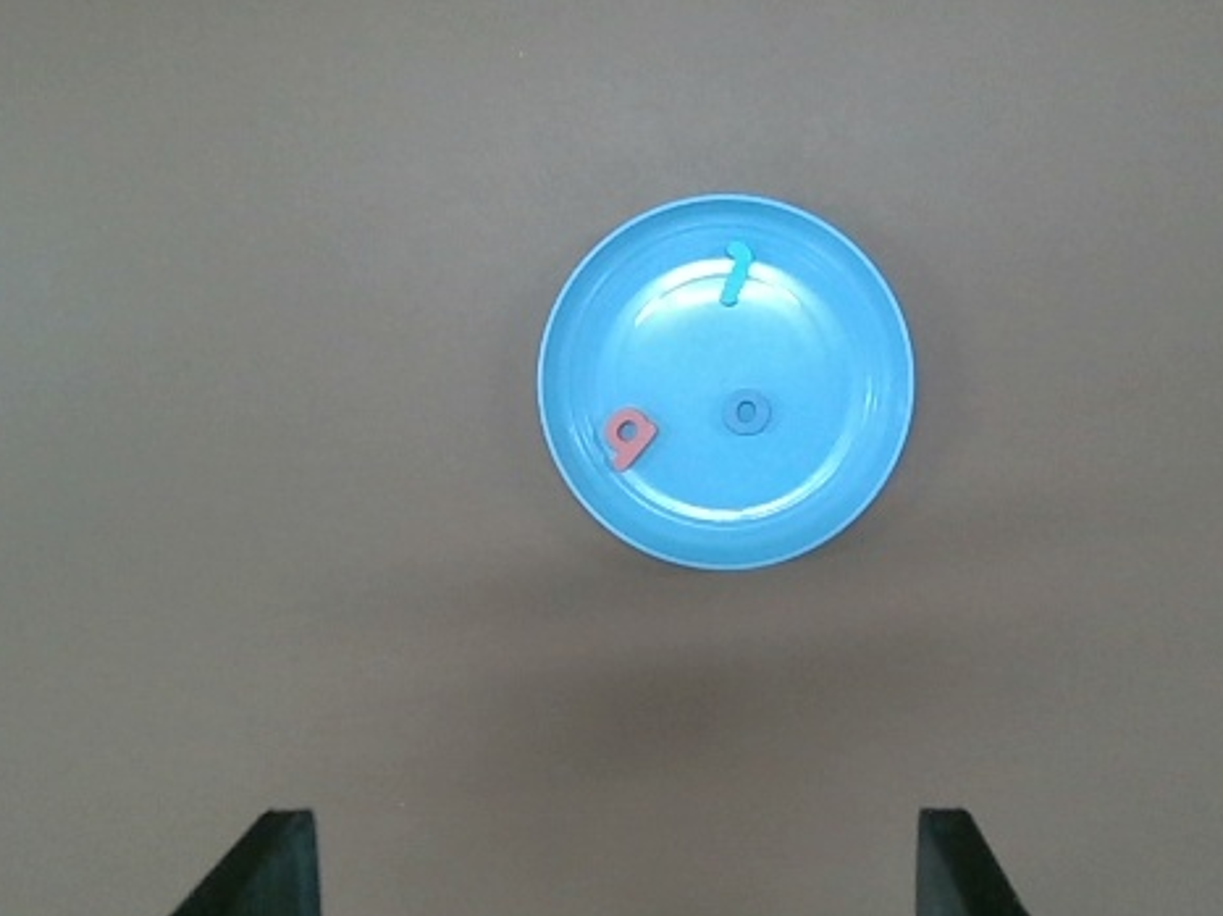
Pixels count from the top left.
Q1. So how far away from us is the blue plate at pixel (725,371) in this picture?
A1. ~553 mm

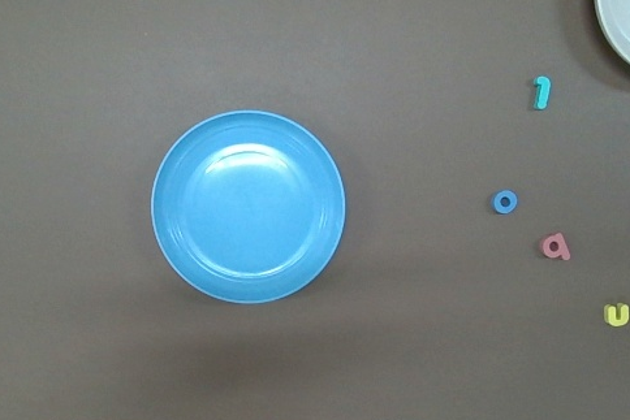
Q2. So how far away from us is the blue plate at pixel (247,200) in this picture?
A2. ~532 mm

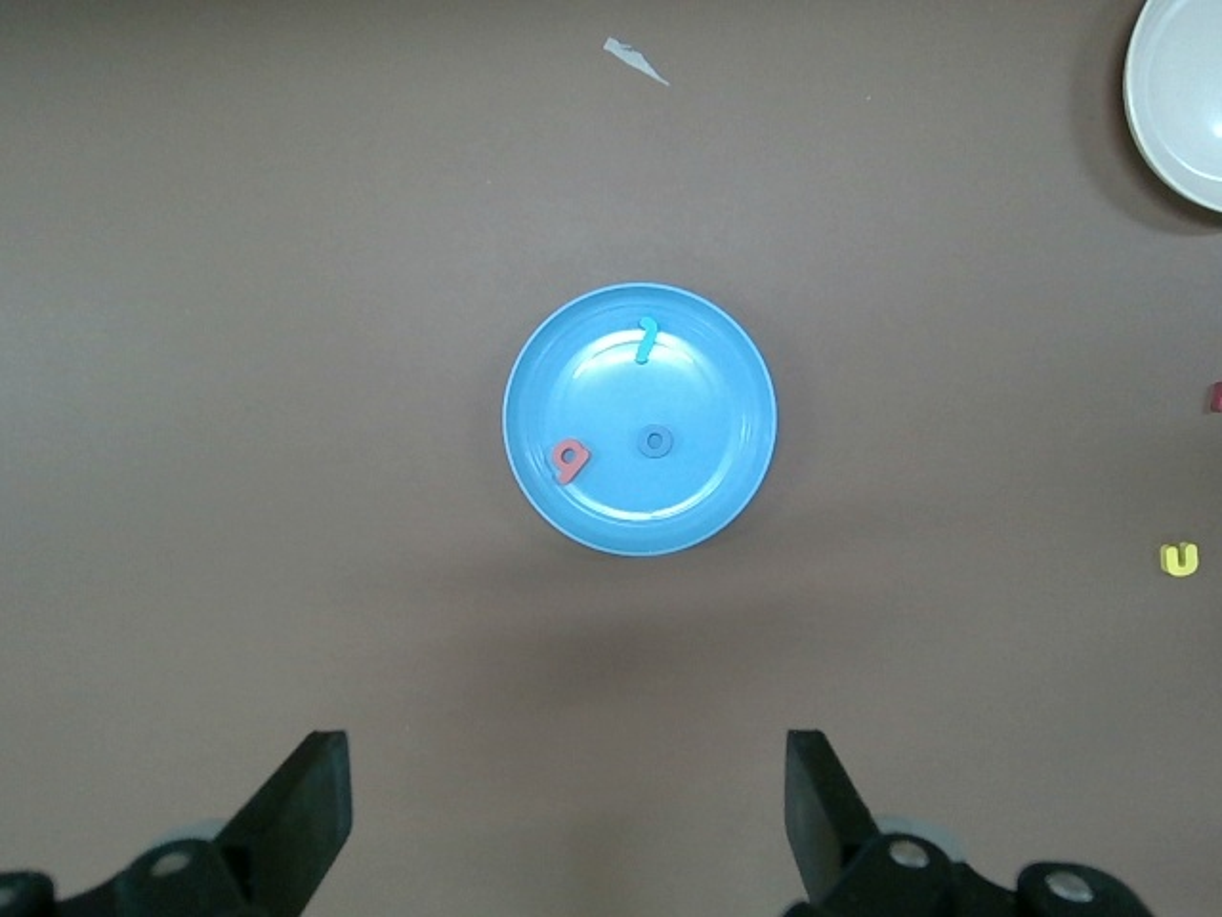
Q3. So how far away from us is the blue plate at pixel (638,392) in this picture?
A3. ~551 mm

